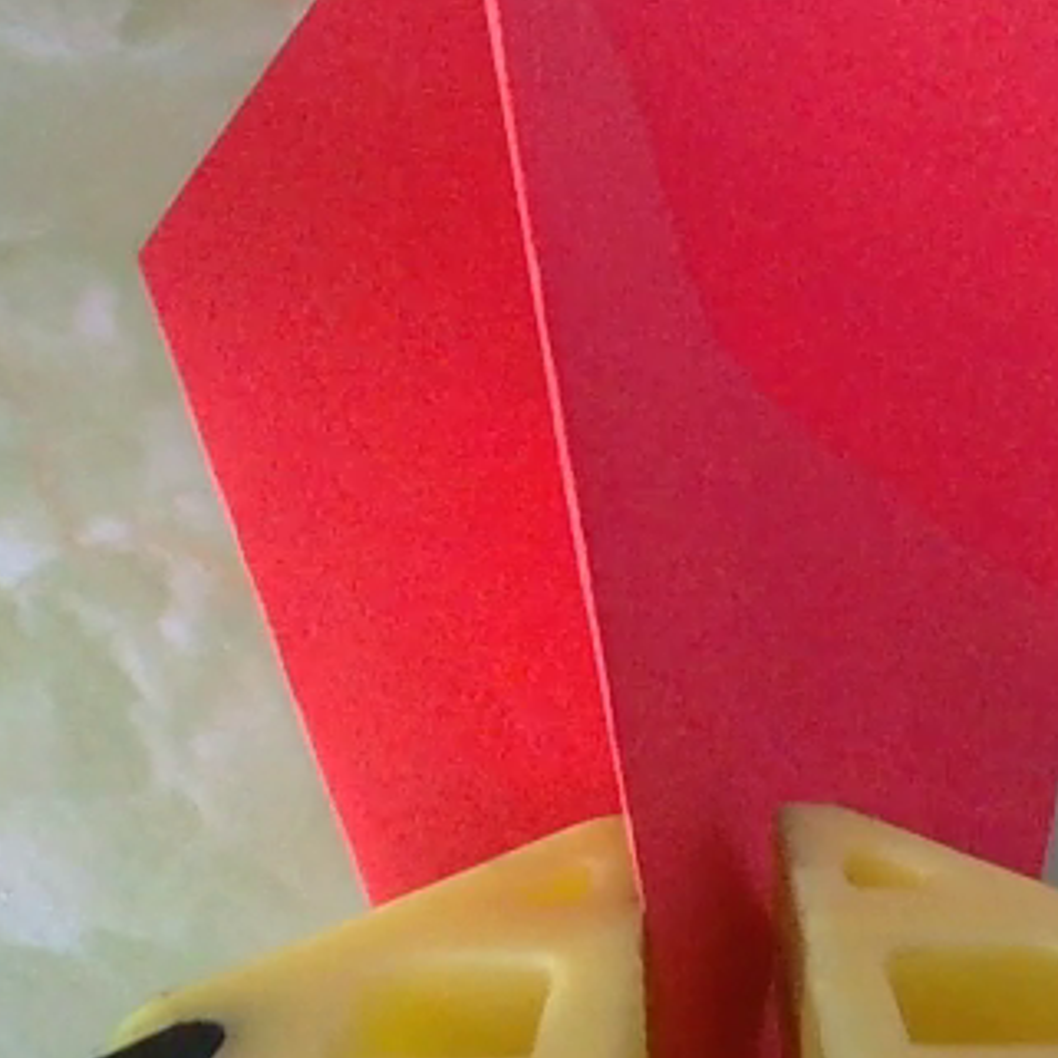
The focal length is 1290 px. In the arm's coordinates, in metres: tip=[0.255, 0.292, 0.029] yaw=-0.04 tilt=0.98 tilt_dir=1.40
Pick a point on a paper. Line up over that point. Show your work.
Paper: at (822, 77)
Spot straight below the gripper: (718, 870)
Offset right in the image ~ 0.015 m
Offset up in the image ~ 0.089 m
Image right, in the arm's axes = (cos(yaw), sin(yaw)) = (cos(-0.04), sin(-0.04)) = (0.999, -0.040)
Image up, in the arm's axes = (-sin(yaw), cos(yaw)) = (0.040, 0.999)
Move = offset right * image right + offset up * image up = 0.015 * (0.999, -0.040) + 0.089 * (0.040, 0.999) = (0.019, 0.088) m
Goal = tip + move = (0.255, 0.292) + (0.019, 0.088) = (0.274, 0.380) m
Length of the move = sqrt(0.019**2 + 0.088**2) = 0.090 m
Lined up to begin with (within 0.02 m)? 0.090 >= 0.02, so no
